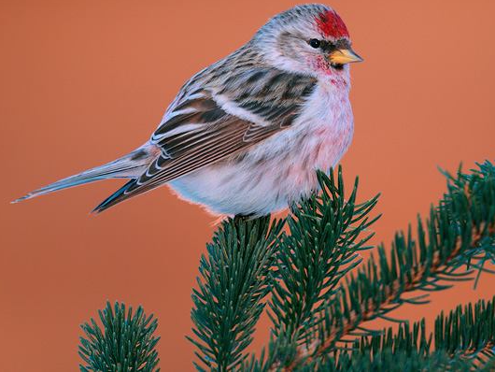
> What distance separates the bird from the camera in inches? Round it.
10
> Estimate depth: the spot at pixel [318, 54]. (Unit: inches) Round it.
11
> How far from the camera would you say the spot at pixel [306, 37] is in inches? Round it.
11
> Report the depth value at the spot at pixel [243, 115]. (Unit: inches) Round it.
10
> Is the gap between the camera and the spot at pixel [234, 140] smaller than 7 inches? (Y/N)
N
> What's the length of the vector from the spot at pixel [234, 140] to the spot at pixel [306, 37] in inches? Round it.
2
